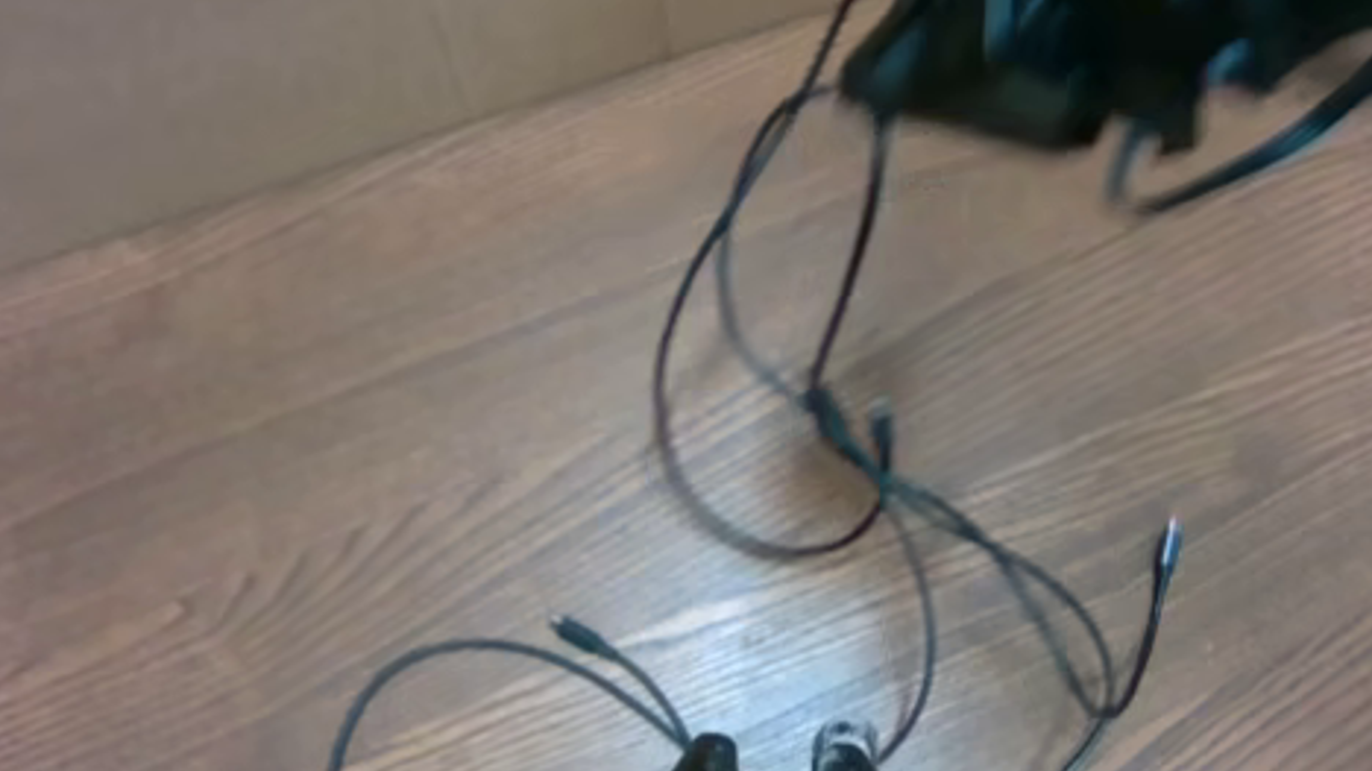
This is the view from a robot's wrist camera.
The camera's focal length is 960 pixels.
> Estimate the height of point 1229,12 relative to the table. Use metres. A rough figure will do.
approximately 0.37 meters
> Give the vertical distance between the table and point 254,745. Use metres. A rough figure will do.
approximately 0.00 meters
